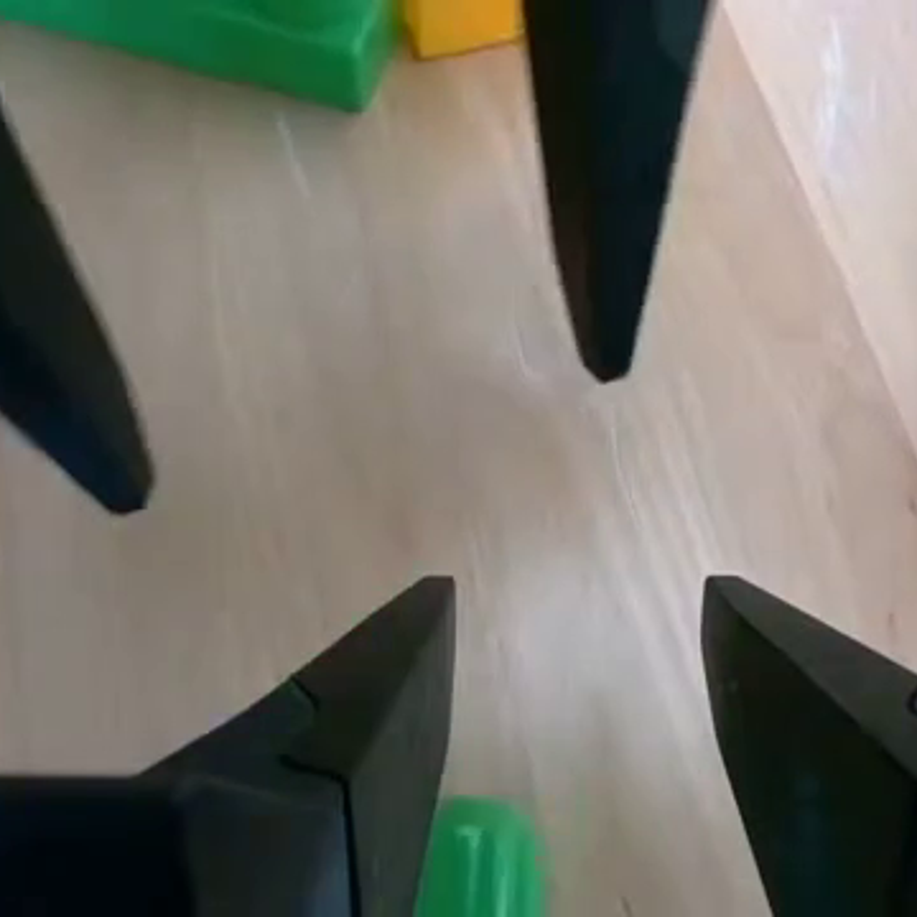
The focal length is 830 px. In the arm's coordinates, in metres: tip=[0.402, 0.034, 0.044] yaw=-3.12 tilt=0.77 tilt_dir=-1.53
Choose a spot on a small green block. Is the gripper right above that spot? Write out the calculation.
Small green block: pixel (482, 862)
Going straight down, the gripper lands at: (561, 669)
Gap right in the picture ≈ -0.014 m
Gap up in the picture ≈ -0.032 m
Picture right, in the arm's axes = (cos(yaw), sin(yaw)) = (cos(-3.12), sin(-3.12)) = (-1.000, -0.022)
Picture up, in the arm's axes = (-sin(yaw), cos(yaw)) = (0.022, -1.000)
Move = gap right · picture right + gap up · picture up = -0.014 · (-1.000, -0.022) + (-0.032) · (0.022, -1.000) = (0.013, 0.032) m
Target = tip + move = (0.402, 0.034) + (0.013, 0.032) = (0.415, 0.066) m
Distance to move = √(0.013² + 0.032²) = 0.035 m
Lined up (within 0.02 m)? 0.035 ≥ 0.02, so no
